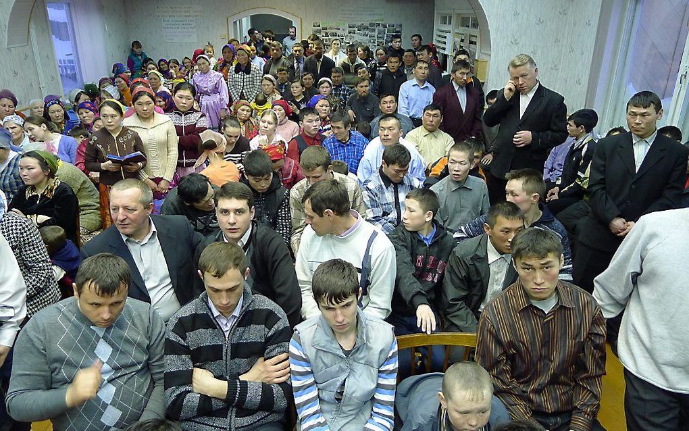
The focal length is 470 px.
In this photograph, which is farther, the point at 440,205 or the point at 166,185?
the point at 166,185

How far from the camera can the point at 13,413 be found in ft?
5.71

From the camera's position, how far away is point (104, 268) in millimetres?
1800

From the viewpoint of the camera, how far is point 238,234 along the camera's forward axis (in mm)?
2439

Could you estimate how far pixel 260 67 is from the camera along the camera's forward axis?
8.31m

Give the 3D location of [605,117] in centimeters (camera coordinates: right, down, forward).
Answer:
(333, -124, 596)

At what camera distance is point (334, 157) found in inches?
179

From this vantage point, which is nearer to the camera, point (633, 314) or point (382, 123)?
point (633, 314)

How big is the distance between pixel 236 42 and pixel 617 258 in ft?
29.7

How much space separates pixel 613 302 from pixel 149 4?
510 inches

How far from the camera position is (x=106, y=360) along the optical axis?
1.88m

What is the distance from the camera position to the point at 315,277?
190 cm

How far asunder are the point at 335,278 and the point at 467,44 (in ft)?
25.7

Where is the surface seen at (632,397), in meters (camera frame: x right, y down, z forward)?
(1.22, 0.77, 1.98)

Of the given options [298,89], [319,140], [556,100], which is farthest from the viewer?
[298,89]

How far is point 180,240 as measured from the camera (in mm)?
2500

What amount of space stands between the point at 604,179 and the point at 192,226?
8.86 ft

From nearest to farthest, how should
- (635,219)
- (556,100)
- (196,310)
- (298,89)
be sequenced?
1. (196,310)
2. (635,219)
3. (556,100)
4. (298,89)

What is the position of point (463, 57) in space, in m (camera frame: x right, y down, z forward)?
(1.56, -2.08, 6.15)

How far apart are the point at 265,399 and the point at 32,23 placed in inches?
338

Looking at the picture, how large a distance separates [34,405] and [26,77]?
7.52 metres

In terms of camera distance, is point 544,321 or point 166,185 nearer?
point 544,321

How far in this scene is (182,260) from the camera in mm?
2479
